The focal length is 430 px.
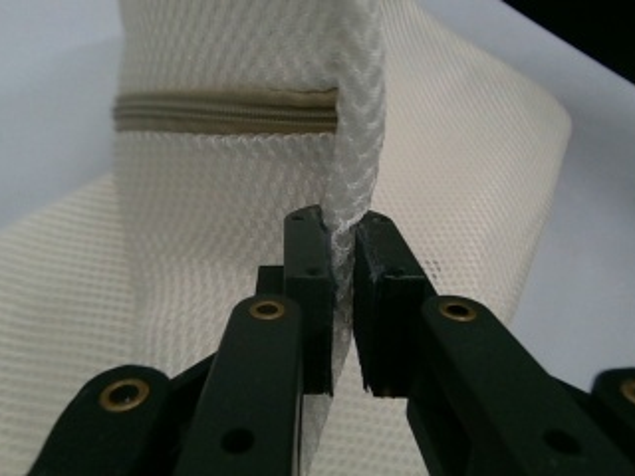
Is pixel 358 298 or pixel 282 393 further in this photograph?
pixel 358 298

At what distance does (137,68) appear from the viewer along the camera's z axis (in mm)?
188

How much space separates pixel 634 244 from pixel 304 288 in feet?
1.12

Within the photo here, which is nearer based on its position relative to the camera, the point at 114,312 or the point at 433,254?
the point at 114,312

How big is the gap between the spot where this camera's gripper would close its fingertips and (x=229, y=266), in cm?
8.2

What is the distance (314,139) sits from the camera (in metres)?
0.16

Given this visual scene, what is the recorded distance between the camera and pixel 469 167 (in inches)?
12.53

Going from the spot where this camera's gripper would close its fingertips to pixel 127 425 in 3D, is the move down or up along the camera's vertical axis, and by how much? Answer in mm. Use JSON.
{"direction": "down", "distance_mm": 22}

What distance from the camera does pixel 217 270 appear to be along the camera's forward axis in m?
0.18

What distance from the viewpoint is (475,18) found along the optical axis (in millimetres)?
441

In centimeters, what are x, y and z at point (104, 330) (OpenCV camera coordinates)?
(-9.5, 4.1, 18.6)

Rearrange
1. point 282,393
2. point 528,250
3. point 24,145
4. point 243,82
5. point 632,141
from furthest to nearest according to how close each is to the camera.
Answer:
point 632,141 → point 528,250 → point 24,145 → point 243,82 → point 282,393

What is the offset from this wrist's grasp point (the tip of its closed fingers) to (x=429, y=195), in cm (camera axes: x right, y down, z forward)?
(7.1, -3.0, 17.9)

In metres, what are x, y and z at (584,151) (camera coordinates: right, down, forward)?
(0.224, -0.072, 0.374)

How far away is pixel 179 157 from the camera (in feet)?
0.60

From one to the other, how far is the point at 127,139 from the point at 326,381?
0.524 ft

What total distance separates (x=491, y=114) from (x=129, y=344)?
32.2cm

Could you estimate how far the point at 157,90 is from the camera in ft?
0.60

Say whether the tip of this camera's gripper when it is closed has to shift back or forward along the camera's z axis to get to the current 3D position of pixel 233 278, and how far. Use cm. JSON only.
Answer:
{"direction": "forward", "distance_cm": 6.8}

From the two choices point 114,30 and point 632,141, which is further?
point 632,141

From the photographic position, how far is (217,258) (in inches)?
7.22

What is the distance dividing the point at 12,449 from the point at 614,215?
40.2cm

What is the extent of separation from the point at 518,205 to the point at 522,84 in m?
0.15

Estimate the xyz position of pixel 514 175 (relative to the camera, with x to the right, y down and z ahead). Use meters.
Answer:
(0.146, -0.047, 0.329)

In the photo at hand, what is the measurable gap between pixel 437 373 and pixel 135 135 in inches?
6.87

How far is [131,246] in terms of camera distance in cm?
20.2

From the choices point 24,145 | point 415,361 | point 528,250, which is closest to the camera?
point 415,361
